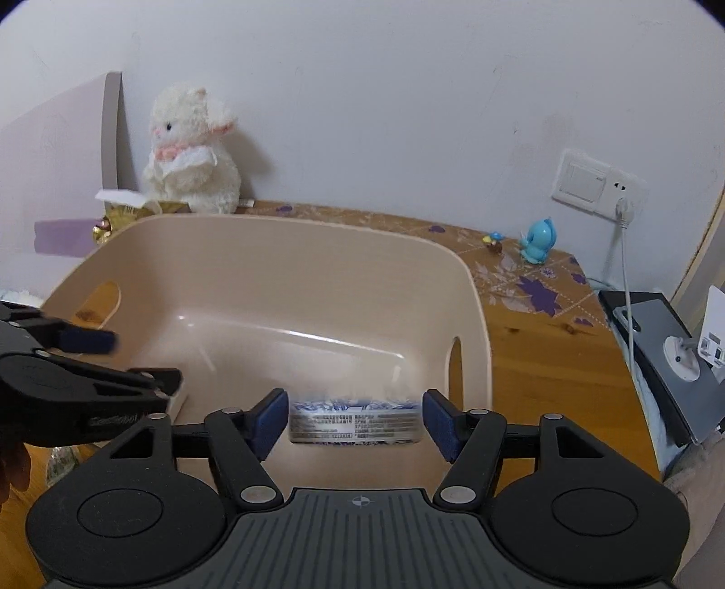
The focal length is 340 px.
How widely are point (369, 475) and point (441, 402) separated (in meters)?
0.141

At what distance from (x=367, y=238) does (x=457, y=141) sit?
30.7 cm

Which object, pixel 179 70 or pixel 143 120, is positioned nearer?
pixel 179 70

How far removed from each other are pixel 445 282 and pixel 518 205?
346 mm

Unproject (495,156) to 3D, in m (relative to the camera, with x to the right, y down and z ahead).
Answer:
(0.202, -0.243, 0.441)

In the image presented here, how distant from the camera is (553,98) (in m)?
0.359

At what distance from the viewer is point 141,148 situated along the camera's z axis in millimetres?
498

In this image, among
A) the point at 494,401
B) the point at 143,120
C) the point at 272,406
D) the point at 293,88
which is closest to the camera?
the point at 272,406

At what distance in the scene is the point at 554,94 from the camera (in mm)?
353

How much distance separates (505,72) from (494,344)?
378 millimetres

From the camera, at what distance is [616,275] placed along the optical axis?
521mm

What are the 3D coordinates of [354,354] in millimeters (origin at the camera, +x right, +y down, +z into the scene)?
(-7, 34, 306)

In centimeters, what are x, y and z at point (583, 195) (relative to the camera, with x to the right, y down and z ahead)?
(36.1, -19.9, 44.0)

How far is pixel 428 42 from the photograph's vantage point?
0.345 meters

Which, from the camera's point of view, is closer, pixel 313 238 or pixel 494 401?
pixel 313 238

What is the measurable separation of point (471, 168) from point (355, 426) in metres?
0.462

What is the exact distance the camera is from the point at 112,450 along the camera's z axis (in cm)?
6.3

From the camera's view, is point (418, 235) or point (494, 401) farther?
point (418, 235)

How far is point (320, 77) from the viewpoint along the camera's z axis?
1.318ft

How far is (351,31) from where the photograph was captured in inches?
13.69

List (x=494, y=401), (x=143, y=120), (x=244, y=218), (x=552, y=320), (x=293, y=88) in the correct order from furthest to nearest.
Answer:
1. (x=143, y=120)
2. (x=293, y=88)
3. (x=552, y=320)
4. (x=494, y=401)
5. (x=244, y=218)

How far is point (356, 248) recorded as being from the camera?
256 millimetres

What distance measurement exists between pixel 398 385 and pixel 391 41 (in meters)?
0.445
